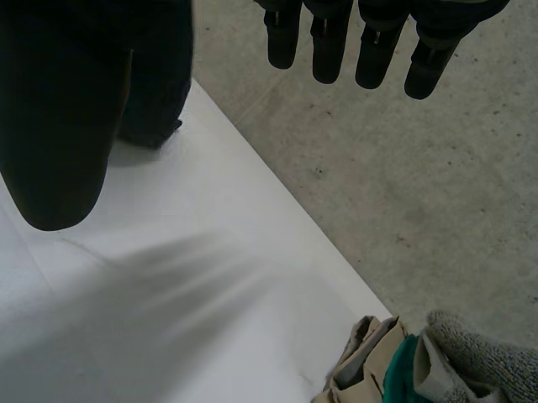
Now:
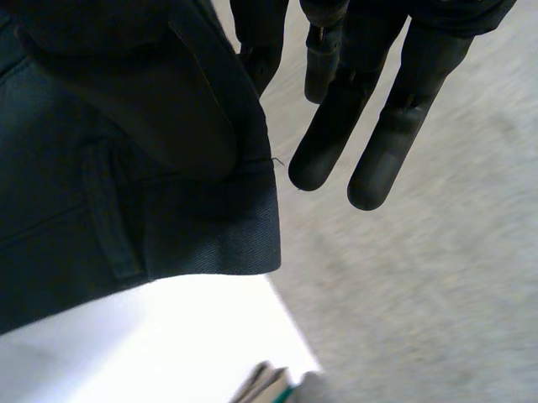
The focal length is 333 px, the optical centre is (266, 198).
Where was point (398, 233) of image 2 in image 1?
[485, 159]
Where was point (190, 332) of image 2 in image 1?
[273, 277]
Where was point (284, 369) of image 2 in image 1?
[395, 319]
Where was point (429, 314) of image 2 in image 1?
out of view
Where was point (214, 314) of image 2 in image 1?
[293, 265]
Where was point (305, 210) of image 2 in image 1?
[367, 157]
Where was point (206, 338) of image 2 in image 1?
[292, 287]
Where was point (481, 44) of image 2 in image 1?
out of view
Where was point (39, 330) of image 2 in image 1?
[95, 233]
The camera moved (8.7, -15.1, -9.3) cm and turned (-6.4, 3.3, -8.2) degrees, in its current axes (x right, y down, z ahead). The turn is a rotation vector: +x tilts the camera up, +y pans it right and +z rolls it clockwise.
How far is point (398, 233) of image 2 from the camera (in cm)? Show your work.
In image 1: (485, 159)
Lens distortion: small
Corrected for the turn = (485, 159) rotated by (6.4, -3.3, 8.2) degrees = (467, 153)
Disparity in y = 153 - 233 = -80 px
Pixels from centre = 153 - 198 = -45 px
Depth = (focal length × move down - pixels from centre × move ahead) / disparity = (333 × (-15.1) - (-45) × (-9.3)) / (-80) = (-5028.3 - 418.5) / (-80) = -5446.8 / (-80) = 68.1 cm
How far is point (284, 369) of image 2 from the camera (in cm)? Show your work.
In image 1: (395, 319)
Lens distortion: small
Corrected for the turn = (395, 319) rotated by (6.4, -3.3, 8.2) degrees = (354, 291)
Disparity in y = 291 - 369 = -78 px
Pixels from centre = 291 - 198 = 93 px
Depth = (focal length × move down - pixels from centre × move ahead) / disparity = (333 × (-15.1) - 93 × (-9.3)) / (-78) = (-5028.3 - (-864.9)) / (-78) = -4163.4 / (-78) = 53.4 cm
